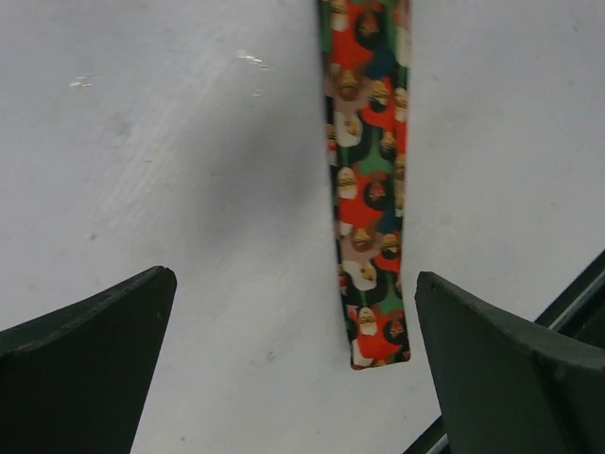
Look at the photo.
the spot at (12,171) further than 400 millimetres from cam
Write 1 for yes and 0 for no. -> 0
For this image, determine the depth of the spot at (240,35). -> The z-distance from the camera to the spot at (240,35) is 209 millimetres.
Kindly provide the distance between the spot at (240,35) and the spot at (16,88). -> The straight-line distance between the spot at (240,35) and the spot at (16,88) is 114 millimetres.
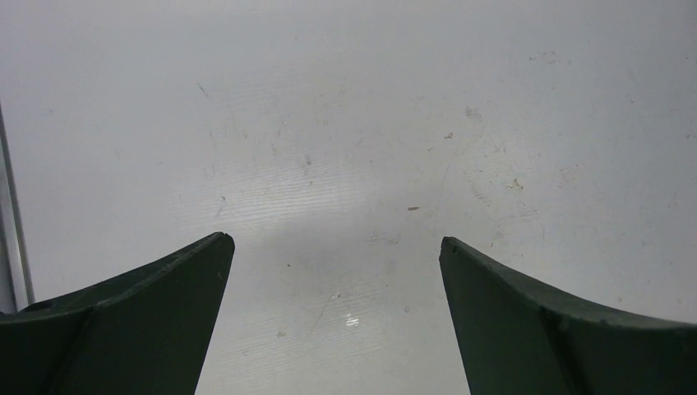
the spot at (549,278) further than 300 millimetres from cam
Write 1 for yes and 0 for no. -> 1
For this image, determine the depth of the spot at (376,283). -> The z-distance from the camera to the spot at (376,283) is 386 millimetres.
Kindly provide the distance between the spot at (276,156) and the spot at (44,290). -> The straight-line distance between the spot at (276,156) and the spot at (44,290) is 265 millimetres.
